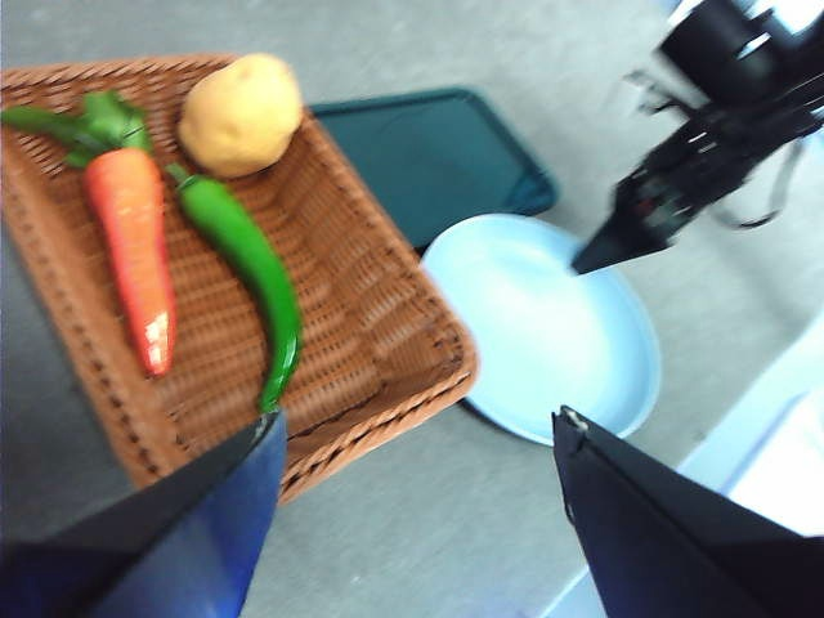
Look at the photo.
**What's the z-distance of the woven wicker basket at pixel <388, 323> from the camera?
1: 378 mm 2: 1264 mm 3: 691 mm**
1: 378 mm

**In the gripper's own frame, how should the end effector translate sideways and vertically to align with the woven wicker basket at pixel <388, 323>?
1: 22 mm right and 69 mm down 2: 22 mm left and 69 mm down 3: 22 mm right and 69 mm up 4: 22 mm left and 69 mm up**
2: 22 mm left and 69 mm down

